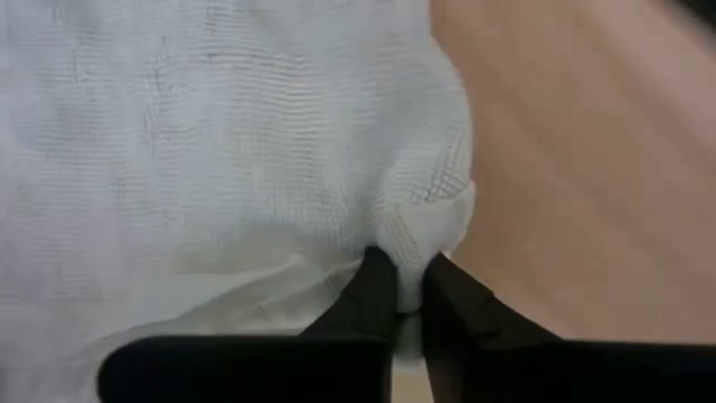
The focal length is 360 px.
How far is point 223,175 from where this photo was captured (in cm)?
11.9

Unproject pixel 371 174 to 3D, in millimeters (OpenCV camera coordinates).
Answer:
(3, -9, 112)

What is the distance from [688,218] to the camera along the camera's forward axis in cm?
10.4

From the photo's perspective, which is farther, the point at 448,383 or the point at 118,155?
the point at 118,155

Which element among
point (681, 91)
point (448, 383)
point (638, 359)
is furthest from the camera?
point (681, 91)

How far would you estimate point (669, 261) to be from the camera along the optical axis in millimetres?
105

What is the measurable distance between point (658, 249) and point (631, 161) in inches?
1.06

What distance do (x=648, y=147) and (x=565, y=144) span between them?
23 millimetres

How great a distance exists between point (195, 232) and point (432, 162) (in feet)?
0.27

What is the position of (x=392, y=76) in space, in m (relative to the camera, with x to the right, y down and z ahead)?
(0.009, -0.039, 0.111)

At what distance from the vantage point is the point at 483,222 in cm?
11.6

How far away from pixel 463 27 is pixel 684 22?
0.202 ft

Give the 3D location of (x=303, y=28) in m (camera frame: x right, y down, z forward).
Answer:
(-0.018, -0.055, 0.112)

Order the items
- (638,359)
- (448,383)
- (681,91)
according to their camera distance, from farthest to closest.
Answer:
1. (681,91)
2. (448,383)
3. (638,359)

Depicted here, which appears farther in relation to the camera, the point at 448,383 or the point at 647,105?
the point at 647,105

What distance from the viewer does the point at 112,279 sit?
12.7 centimetres

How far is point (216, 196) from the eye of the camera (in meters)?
0.12

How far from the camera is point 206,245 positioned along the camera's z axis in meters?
0.12

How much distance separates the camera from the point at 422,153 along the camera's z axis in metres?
0.11

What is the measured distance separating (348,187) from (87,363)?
0.388ft

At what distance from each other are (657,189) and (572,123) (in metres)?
0.03

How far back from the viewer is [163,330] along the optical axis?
0.13 meters

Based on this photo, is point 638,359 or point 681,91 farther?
point 681,91
